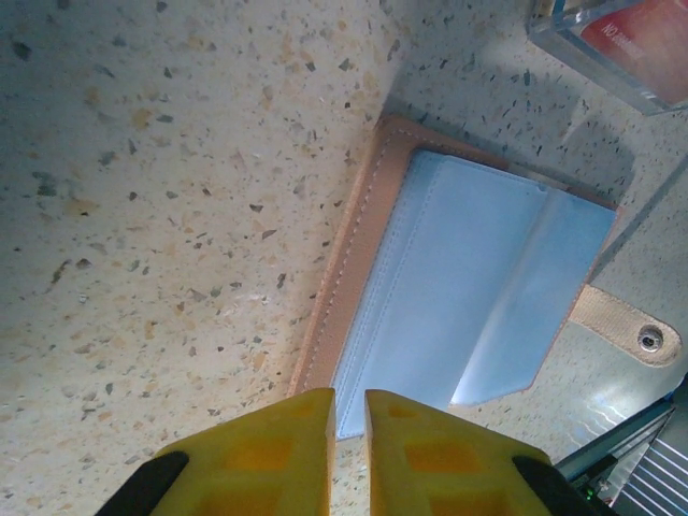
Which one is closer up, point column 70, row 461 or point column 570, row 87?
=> point column 70, row 461
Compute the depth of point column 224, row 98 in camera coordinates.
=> about 8.1 cm
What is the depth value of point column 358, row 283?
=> about 11.3 cm
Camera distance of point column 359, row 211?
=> about 10.4 cm
